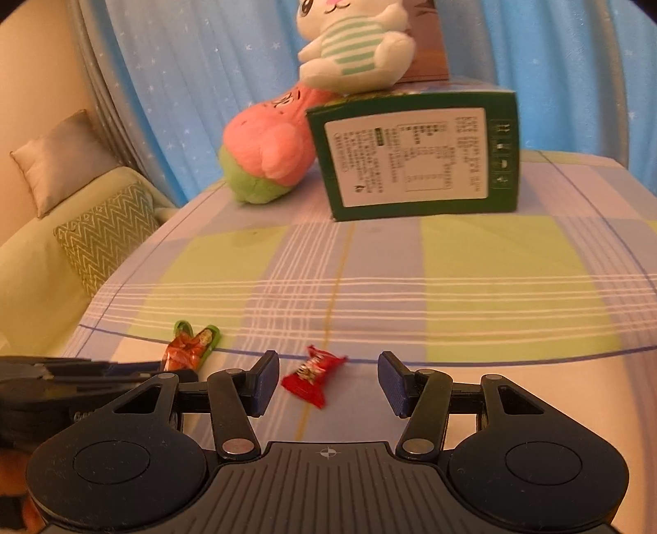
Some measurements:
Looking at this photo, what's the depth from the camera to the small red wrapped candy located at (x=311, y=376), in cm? 19.0 cm
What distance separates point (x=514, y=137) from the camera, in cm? 22.7 cm
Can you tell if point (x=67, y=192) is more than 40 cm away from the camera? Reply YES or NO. YES
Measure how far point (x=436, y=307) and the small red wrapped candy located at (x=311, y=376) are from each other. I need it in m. 0.102 m
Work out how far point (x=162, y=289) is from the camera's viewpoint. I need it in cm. 32.6 cm
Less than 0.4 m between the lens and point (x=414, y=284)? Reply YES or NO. YES
